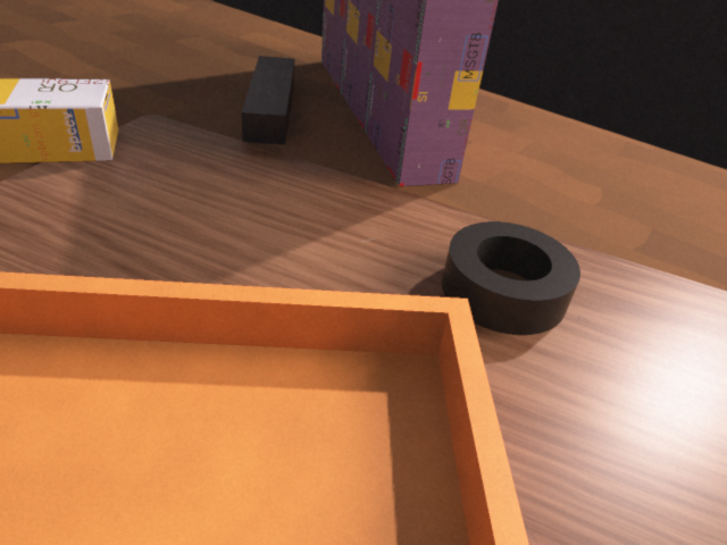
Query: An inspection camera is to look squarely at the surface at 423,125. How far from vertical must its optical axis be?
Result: About 90°.
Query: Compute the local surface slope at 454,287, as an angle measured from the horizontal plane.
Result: About 90°.
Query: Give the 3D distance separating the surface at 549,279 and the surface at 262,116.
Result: About 19.7 cm.
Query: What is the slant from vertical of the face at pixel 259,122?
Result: About 0°.
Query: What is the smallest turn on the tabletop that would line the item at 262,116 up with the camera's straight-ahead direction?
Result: About 7°.
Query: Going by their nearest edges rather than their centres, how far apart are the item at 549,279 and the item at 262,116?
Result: About 14.2 cm.
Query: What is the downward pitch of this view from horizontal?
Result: About 38°.
